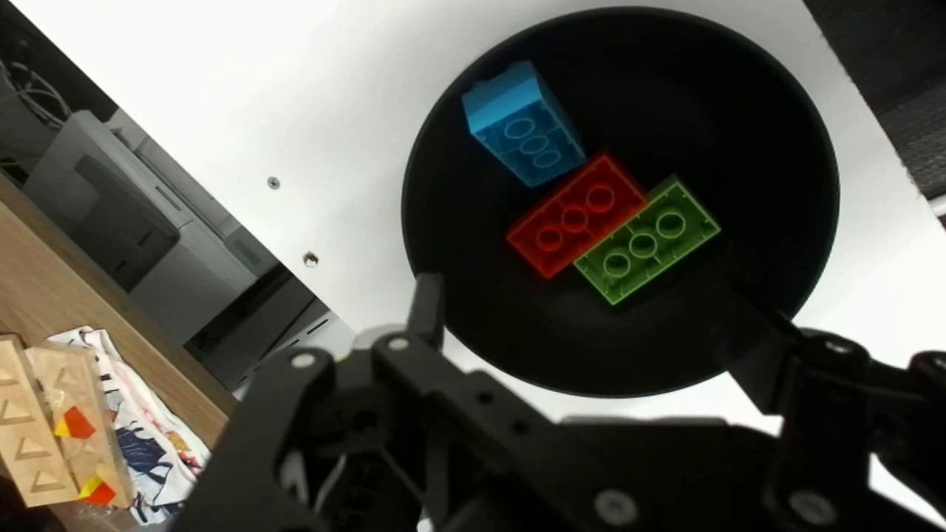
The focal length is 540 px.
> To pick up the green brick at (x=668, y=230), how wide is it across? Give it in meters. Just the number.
0.029
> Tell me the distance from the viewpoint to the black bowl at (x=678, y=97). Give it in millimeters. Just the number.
241
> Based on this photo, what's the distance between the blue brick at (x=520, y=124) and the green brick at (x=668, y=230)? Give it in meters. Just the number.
0.090
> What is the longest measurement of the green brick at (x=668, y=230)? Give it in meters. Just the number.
0.063
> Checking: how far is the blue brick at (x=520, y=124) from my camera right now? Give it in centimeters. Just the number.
22.7
